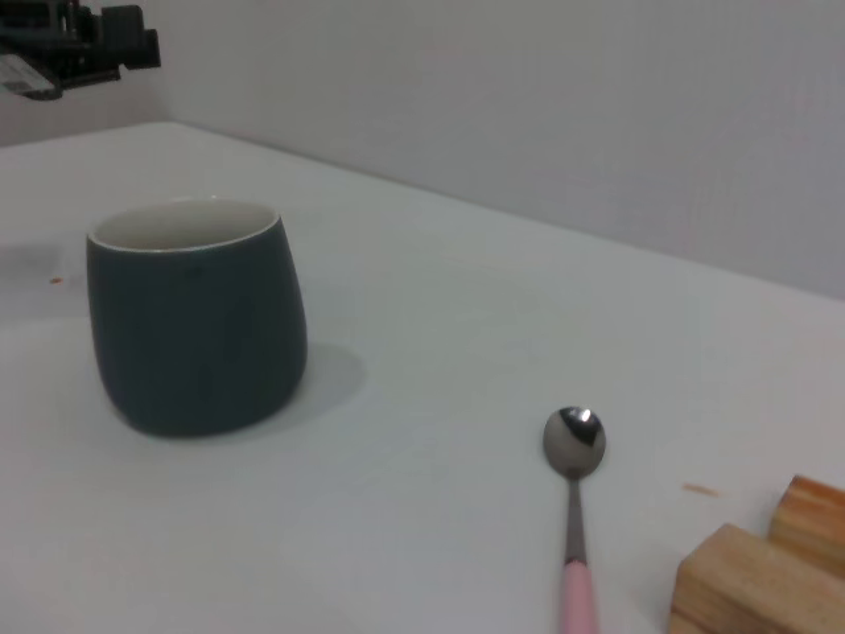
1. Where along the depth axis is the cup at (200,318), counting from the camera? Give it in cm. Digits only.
32.8
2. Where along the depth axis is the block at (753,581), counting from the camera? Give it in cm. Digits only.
23.0
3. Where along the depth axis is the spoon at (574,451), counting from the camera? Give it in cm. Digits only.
32.1
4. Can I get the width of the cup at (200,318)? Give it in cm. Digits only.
9.0
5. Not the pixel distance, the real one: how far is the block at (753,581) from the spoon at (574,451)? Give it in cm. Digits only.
10.0
